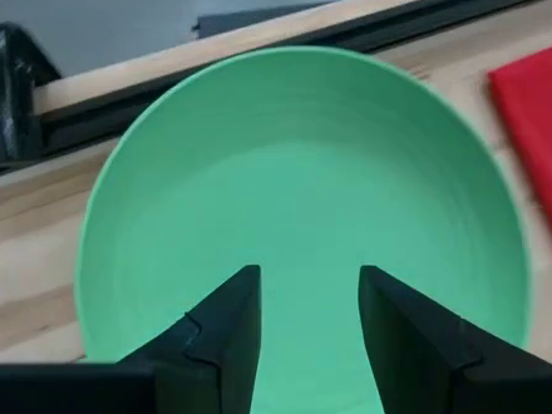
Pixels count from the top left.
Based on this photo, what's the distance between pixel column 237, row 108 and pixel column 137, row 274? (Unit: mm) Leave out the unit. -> 109
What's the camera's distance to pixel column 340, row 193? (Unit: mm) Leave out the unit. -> 264
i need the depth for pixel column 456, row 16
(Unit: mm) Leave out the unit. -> 289
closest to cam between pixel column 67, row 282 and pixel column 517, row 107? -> pixel column 67, row 282
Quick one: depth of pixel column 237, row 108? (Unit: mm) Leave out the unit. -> 236
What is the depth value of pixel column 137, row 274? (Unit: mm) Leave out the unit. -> 225
